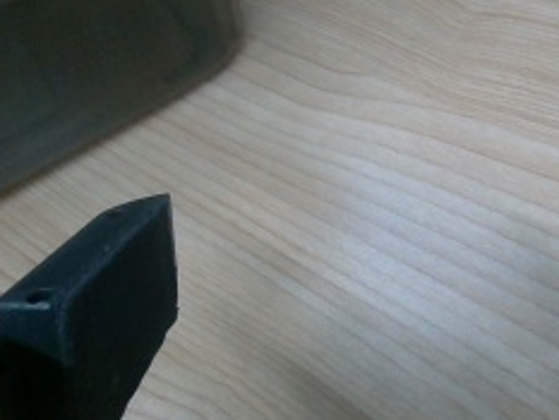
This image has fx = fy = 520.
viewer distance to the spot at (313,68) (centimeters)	18.8
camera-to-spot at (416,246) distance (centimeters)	13.9
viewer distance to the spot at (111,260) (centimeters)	7.5
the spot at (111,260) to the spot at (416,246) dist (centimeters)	8.8
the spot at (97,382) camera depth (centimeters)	7.2
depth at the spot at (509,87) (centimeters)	16.2
